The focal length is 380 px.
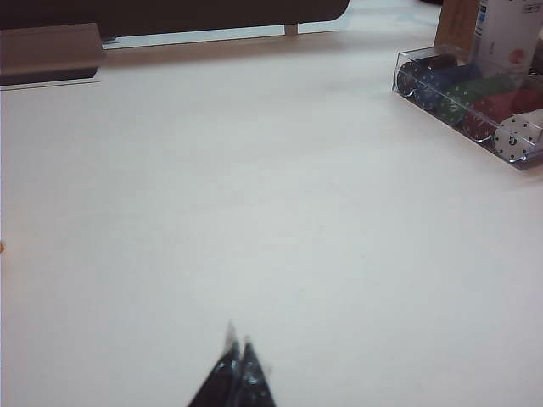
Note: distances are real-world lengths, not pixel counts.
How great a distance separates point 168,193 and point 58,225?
0.090 meters

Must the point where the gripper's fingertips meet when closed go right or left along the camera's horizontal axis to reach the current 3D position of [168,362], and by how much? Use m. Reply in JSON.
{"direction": "left", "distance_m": 0.052}

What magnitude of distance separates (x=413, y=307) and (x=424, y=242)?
2.45 inches

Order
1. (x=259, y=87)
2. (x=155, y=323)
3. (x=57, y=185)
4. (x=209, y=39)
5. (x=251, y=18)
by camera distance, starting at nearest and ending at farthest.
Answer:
1. (x=155, y=323)
2. (x=57, y=185)
3. (x=259, y=87)
4. (x=251, y=18)
5. (x=209, y=39)

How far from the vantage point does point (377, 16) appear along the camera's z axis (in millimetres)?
809

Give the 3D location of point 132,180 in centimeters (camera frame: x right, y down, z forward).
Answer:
(-13.5, -2.1, 36.3)

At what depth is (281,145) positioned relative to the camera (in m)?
0.404

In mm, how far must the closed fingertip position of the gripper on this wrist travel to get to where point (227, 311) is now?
153

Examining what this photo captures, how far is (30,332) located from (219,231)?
137mm

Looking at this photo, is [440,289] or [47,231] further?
[47,231]

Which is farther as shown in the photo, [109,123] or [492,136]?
[109,123]

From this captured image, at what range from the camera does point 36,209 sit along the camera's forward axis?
33.3cm

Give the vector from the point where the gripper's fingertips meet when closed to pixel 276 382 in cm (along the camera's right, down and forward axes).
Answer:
(0.9, 5.9, 11.1)

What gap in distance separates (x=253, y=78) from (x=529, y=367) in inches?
18.50

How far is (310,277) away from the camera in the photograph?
0.264 m

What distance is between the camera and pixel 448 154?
381 mm

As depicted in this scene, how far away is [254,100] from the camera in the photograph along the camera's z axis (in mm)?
496

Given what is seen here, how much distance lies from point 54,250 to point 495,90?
434mm

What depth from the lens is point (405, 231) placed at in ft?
0.970

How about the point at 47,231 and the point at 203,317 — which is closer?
the point at 203,317

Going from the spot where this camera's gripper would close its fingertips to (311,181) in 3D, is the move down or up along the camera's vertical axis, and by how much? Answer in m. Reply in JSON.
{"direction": "up", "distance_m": 0.056}

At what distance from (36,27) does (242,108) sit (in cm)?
40.5

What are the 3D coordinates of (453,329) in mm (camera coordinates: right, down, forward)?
(105, 75, 230)

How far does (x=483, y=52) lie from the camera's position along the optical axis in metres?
0.445

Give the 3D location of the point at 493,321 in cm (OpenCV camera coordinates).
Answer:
(13.0, 7.2, 23.2)

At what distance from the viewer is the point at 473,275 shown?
0.857 feet

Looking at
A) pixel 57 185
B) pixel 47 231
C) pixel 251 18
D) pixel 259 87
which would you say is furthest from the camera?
pixel 251 18
